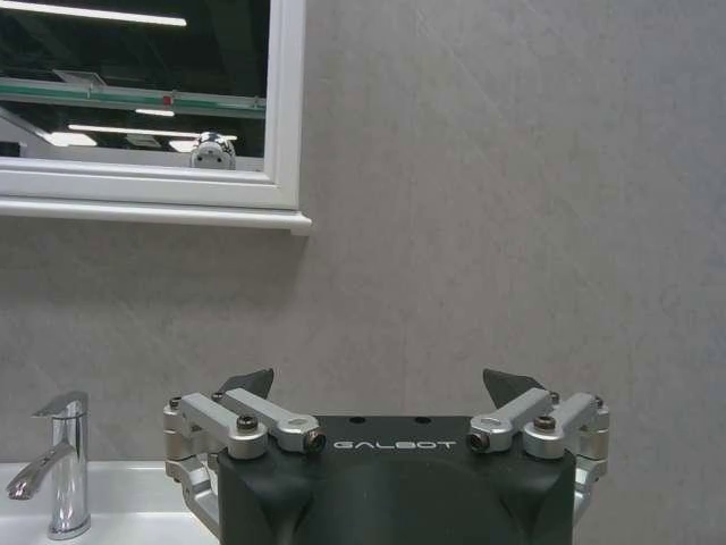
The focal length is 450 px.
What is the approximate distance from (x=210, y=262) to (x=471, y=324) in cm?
40.8

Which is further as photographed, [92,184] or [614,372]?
[614,372]

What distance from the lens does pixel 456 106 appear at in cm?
67.1

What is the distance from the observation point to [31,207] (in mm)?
513

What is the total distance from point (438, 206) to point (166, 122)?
401 mm

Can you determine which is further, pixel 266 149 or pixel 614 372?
pixel 614 372

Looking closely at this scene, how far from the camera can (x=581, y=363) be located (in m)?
0.717

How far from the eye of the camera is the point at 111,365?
0.645 meters

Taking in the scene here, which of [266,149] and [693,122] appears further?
[693,122]

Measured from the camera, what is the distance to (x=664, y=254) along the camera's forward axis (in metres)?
0.722

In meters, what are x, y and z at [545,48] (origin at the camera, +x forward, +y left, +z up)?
(0.678, -0.288, 0.351)

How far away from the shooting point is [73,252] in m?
0.630

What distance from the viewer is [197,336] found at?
654 mm

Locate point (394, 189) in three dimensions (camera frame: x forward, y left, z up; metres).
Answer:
(0.669, -0.054, 0.130)

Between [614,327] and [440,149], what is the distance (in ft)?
1.336

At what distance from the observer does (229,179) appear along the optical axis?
0.534 m

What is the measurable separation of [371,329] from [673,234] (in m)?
0.523

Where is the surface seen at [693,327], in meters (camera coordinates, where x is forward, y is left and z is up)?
(0.734, -0.562, -0.089)

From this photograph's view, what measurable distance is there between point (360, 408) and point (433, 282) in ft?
0.745

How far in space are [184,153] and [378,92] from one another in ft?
0.959

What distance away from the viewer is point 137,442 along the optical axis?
2.151 feet
